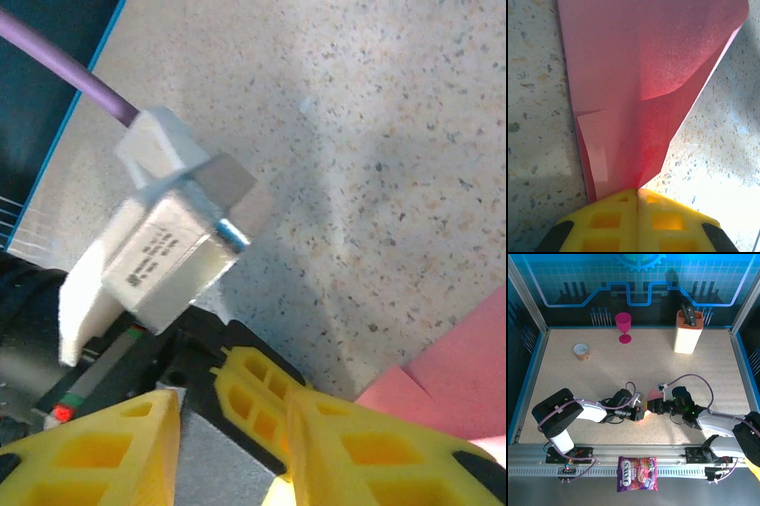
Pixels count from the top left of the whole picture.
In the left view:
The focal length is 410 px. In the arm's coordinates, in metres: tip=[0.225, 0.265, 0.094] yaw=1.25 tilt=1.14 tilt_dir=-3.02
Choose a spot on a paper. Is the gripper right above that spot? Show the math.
Paper: at (499, 348)
Going straight down, the gripper lands at: (398, 435)
Gap right in the picture ≈ 0.040 m
Gap up in the picture ≈ 0.024 m
Picture right, in the arm's axes = (cos(yaw), sin(yaw)) = (cos(1.25), sin(1.25)) = (0.315, 0.949)
Picture up, in the arm's axes = (-sin(yaw), cos(yaw)) = (-0.949, 0.315)
Move = gap right · picture right + gap up · picture up = 0.040 · (0.315, 0.949) + 0.024 · (-0.949, 0.315) = (-0.010, 0.046) m
New position = tip + move = (0.225, 0.265) + (-0.010, 0.046) = (0.215, 0.311) m
Distance to move = √((-0.010)² + 0.046²) = 0.047 m
Lined up (within 0.02 m)? 0.047 ≥ 0.02, so no
